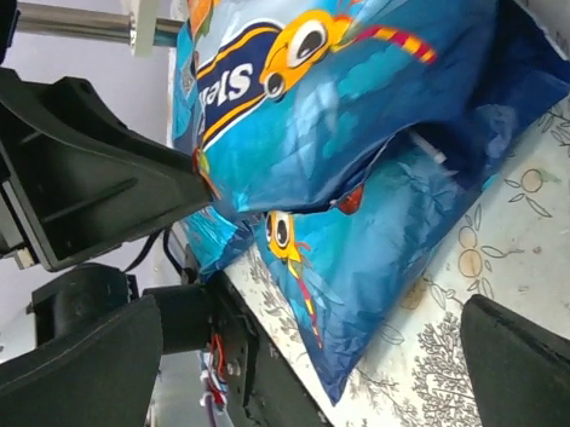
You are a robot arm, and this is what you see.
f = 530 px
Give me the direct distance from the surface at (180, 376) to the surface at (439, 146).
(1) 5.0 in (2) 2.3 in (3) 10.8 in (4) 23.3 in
4

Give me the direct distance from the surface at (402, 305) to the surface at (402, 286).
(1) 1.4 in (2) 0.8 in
1

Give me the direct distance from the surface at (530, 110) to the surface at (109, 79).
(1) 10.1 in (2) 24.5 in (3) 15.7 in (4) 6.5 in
2

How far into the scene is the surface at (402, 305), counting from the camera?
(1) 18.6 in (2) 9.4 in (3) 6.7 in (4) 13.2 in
2

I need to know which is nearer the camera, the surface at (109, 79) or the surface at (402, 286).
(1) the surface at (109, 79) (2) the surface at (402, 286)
2

